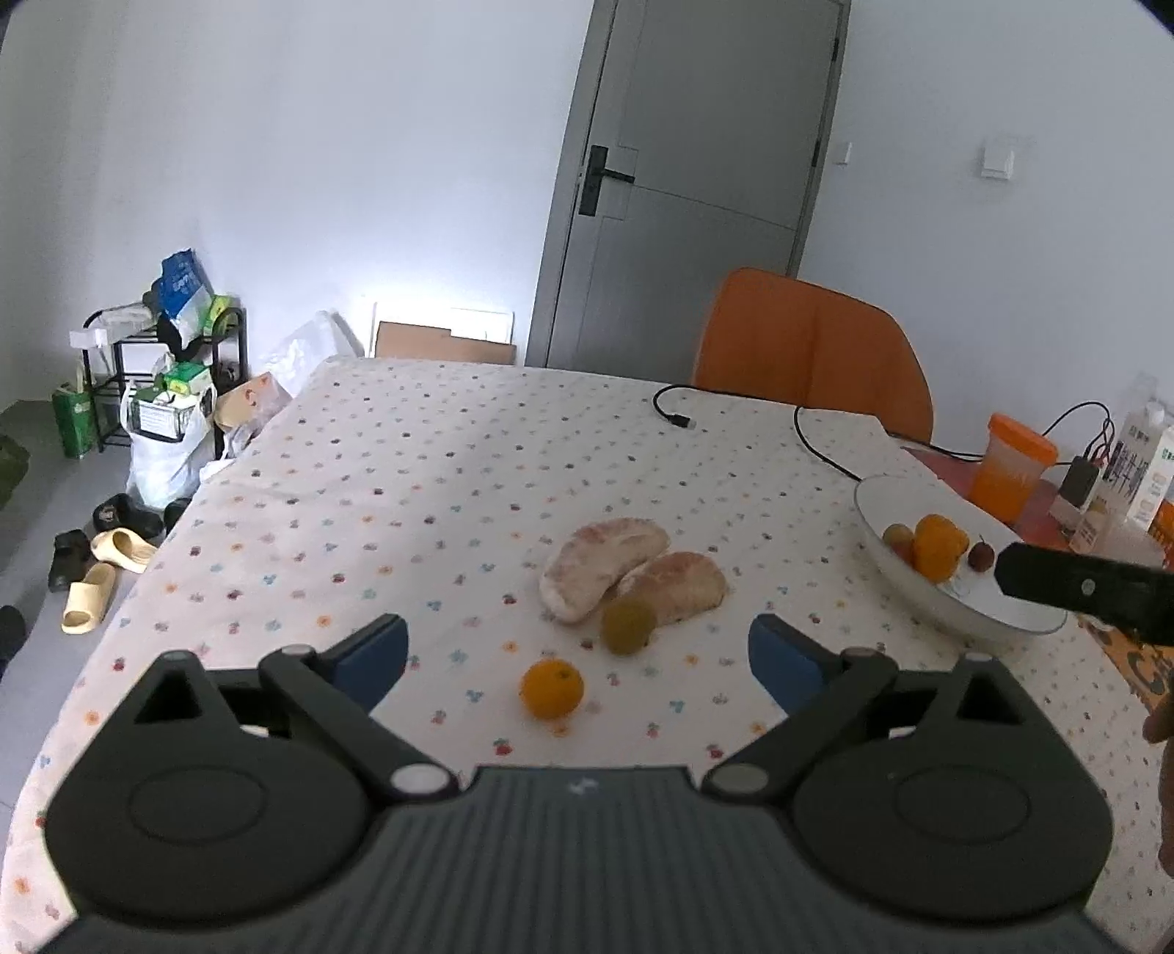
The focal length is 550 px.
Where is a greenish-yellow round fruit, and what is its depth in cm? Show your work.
Location: (628, 624)
Edges: (619, 655), (635, 598)
Span in pixels = √((635 − 619)² + (655 − 598)²) = 59 px
Actual span ≈ 2.9 cm
Distance from the camera = focal length × actual span ÷ span in pixels = 550 × 2.9 ÷ 59 = 27.0 cm
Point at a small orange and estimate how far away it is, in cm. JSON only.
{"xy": [552, 688], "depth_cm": 20.7}
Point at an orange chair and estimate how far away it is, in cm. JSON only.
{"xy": [808, 352], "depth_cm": 85.6}
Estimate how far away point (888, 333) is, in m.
0.85
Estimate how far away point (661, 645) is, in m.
0.26
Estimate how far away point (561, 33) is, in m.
1.26
